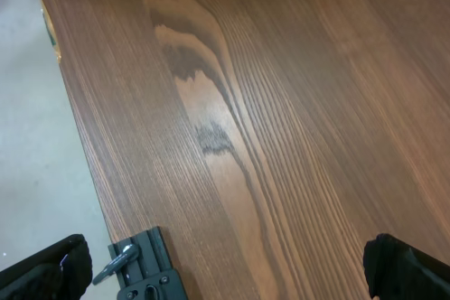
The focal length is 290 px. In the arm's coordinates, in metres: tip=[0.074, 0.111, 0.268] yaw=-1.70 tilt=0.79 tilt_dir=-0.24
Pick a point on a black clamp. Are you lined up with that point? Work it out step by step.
Black clamp: at (150, 280)
Going straight down, the gripper lands at: (206, 246)
Gap right in the picture ≈ -0.061 m
Gap up in the picture ≈ -0.036 m
Picture right, in the arm's axes = (cos(yaw), sin(yaw)) = (cos(-1.70), sin(-1.70)) = (-0.129, -0.992)
Picture up, in the arm's axes = (-sin(yaw), cos(yaw)) = (0.992, -0.129)
Move = gap right × picture right + gap up × picture up = -0.061 × (-0.129, -0.992) + (-0.036) × (0.992, -0.129) = (-0.028, 0.065) m
New position = tip + move = (0.074, 0.111) + (-0.028, 0.065) = (0.046, 0.176) m
Distance to move = √((-0.028)² + 0.065²) = 0.071 m
Lined up (within 0.02 m)? 0.071 ≥ 0.02, so no
